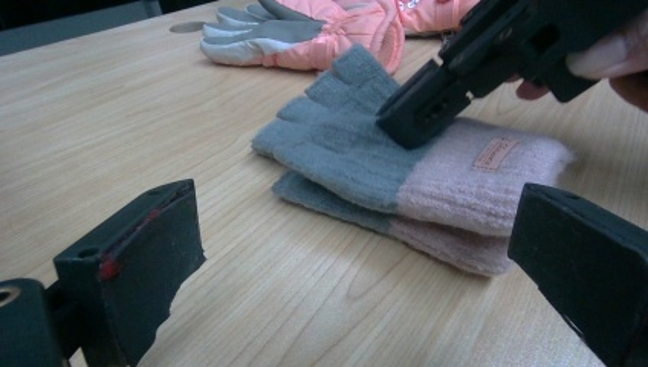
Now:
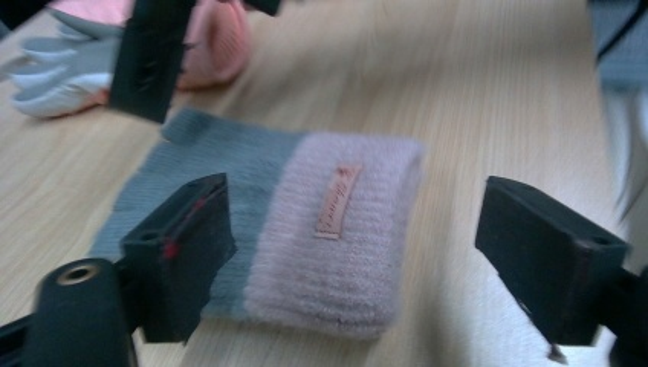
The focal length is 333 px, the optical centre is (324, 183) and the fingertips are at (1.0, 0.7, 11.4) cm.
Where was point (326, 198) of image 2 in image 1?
[487, 148]
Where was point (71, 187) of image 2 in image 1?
[229, 111]
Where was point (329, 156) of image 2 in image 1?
[490, 130]
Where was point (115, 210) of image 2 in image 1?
[281, 117]
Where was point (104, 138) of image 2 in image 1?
[263, 88]
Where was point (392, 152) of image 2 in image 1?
[546, 141]
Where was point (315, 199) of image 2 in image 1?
[474, 150]
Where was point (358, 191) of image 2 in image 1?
[518, 150]
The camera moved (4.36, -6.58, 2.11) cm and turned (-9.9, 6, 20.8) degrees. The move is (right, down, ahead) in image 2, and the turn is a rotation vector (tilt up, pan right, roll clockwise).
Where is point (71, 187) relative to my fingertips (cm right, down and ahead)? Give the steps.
Same point in image 1: (229, 111)
Lens distortion: small
Corrected for the turn = (229, 111) rotated by (9.9, -6, -20.8) degrees = (153, 94)
Shift in y = 94 - 187 = -93 px
Pixels from centre = 94 - 183 = -89 px
Depth = (focal length * move down - pixels from centre * move ahead) / shift = (333 * (-6.58) - (-89) * 2.11) / (-93) = (-2191.14 - (-187.79)) / (-93) = -2003.35 / (-93) = 21.5 cm
Right of the camera ≈ -16.5 cm
Down from the camera ≈ 0.2 cm
Offset = (right, down, depth) - fingertips = (-16.5, 0.2, 21.5) - (1.0, 0.7, 11.4) = (-17.5, -0.5, 10.1) cm
Would the fingertips close on that exact spot? no
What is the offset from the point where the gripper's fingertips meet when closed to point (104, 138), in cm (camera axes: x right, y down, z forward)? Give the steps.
Same point in image 1: (263, 88)
Lens distortion: small
Corrected for the turn = (263, 88) rotated by (9.9, -6, -20.8) degrees = (178, 57)
Shift in y = 57 - 138 = -81 px
Pixels from centre = 57 - 183 = -126 px
Depth = (focal length * move down - pixels from centre * move ahead) / shift = (333 * (-6.58) - (-126) * 2.11) / (-81) = (-2191.14 - (-265.86)) / (-81) = -1925.28 / (-81) = 23.8 cm
Right of the camera ≈ -15.9 cm
Down from the camera ≈ -3.3 cm
Offset = (right, down, depth) - fingertips = (-15.9, -3.3, 23.8) - (1.0, 0.7, 11.4) = (-16.9, -4.0, 12.4) cm
Would the fingertips close on that exact spot? no
